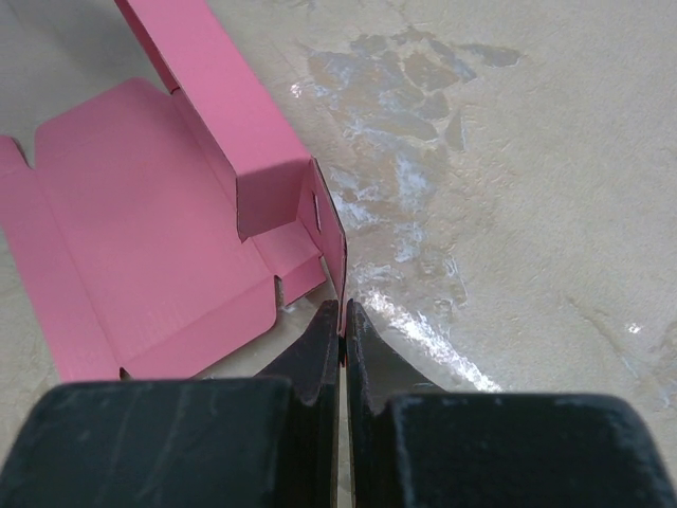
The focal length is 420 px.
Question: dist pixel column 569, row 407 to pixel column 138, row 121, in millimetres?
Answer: About 239 mm.

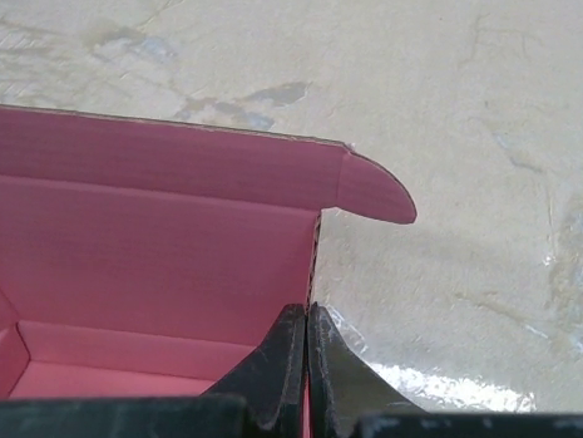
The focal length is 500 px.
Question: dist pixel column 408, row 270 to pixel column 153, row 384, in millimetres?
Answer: About 123 mm.

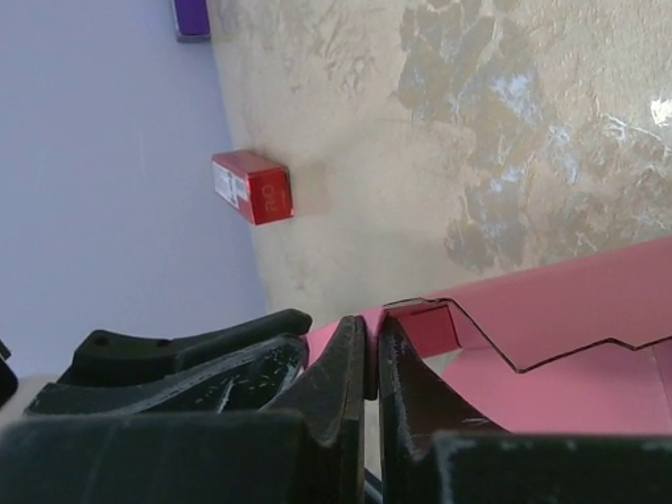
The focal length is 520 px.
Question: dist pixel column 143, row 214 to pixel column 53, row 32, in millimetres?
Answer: About 254 mm.

